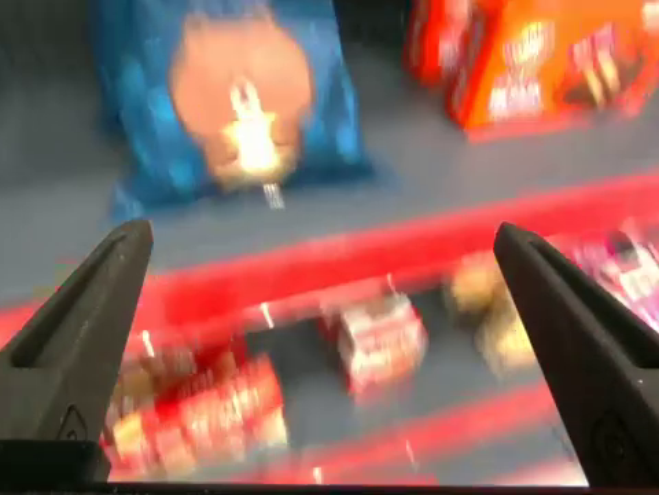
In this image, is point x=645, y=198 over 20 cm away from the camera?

yep

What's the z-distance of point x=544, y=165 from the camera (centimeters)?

Point x=544, y=165 sits about 36.9 cm away.

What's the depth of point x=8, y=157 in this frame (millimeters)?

344 mm from the camera.

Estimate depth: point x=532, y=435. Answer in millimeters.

Roughly 670 mm from the viewpoint.

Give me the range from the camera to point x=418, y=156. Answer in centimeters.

37.2 cm.

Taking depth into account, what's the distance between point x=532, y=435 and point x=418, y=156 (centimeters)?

Around 50.6 cm, point to point.

